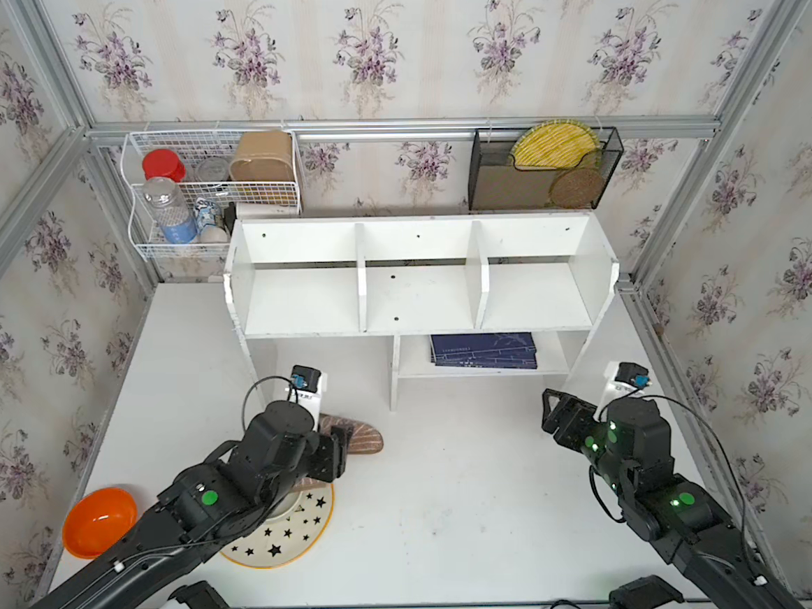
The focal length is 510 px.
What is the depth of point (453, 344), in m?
0.916
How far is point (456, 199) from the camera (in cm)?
112.5
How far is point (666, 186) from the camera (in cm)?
108.5
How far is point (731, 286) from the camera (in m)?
1.004
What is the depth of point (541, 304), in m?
0.850
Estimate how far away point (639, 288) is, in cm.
128.9
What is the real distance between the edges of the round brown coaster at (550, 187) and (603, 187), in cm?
10.3
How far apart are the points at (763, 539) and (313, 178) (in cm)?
108.1
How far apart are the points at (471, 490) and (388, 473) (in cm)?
15.1
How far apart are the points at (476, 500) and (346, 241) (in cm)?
50.0
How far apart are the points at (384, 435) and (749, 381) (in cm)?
69.1
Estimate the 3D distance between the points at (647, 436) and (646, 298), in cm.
80.6
